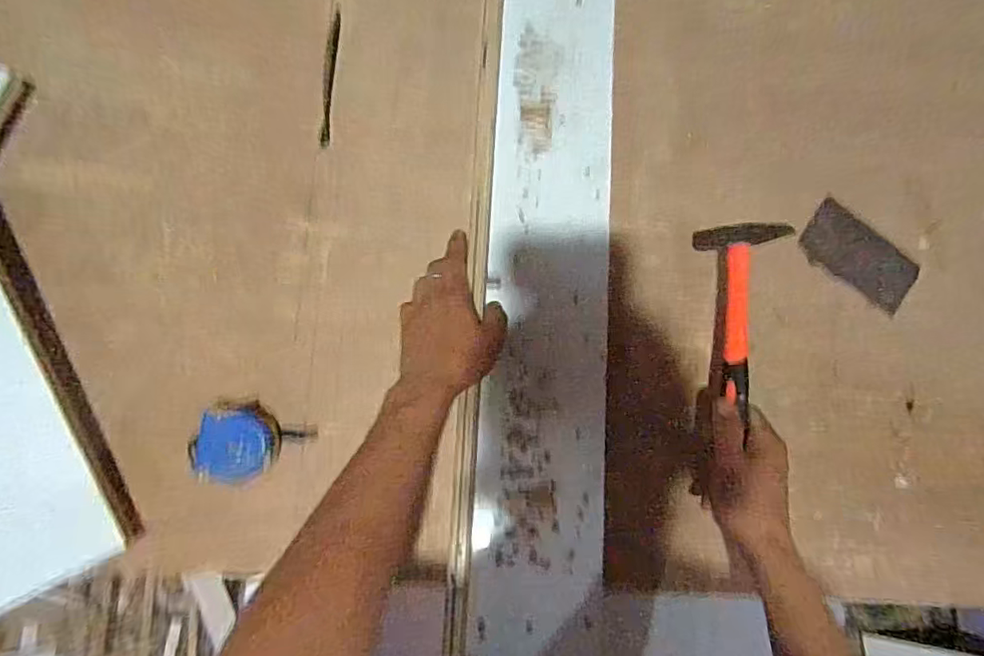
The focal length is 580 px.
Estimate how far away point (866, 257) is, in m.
0.619
